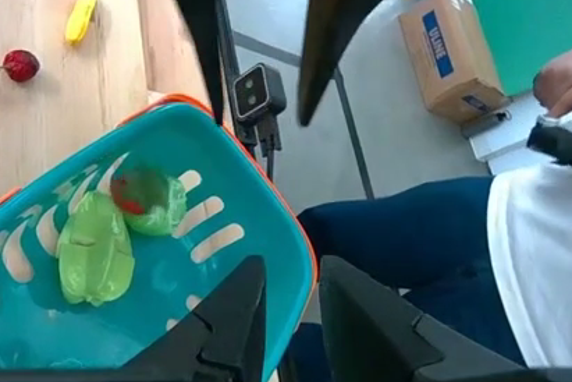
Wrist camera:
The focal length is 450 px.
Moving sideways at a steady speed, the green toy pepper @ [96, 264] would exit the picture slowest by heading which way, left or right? right
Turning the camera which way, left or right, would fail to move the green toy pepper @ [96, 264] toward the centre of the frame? right
